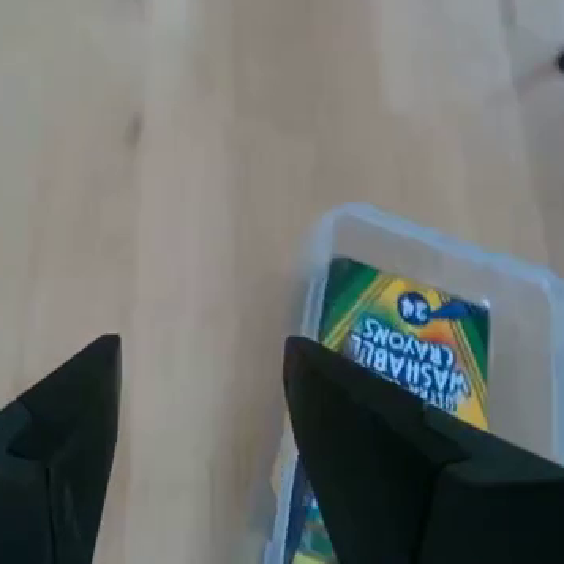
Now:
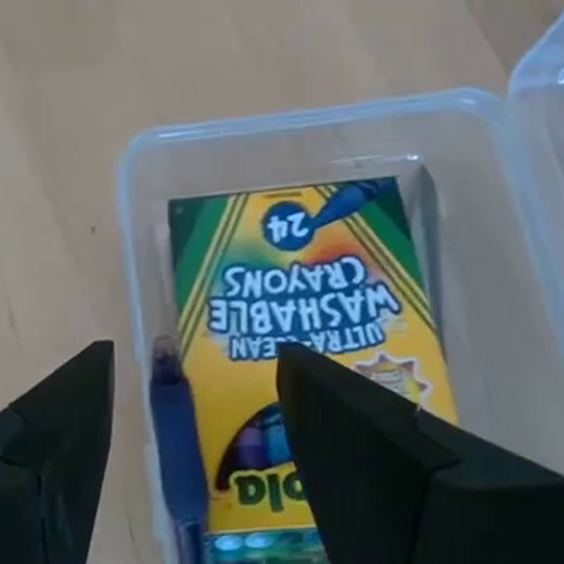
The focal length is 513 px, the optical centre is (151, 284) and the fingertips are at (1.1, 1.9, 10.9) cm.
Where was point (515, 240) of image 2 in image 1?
[547, 385]
